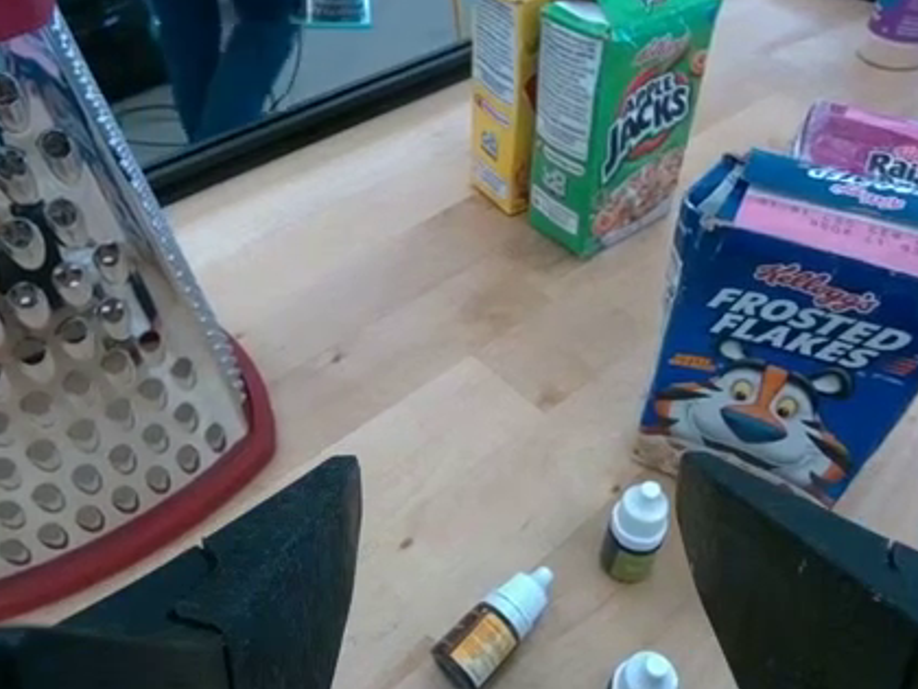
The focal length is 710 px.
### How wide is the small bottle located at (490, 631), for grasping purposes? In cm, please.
1.8 cm.

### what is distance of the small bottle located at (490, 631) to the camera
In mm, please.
223 mm.

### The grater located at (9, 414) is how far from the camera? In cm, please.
21.3 cm.

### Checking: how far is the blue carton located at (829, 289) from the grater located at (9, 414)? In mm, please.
240 mm.

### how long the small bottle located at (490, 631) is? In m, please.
0.049 m.

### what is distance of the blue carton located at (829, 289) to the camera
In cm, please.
19.2 cm.

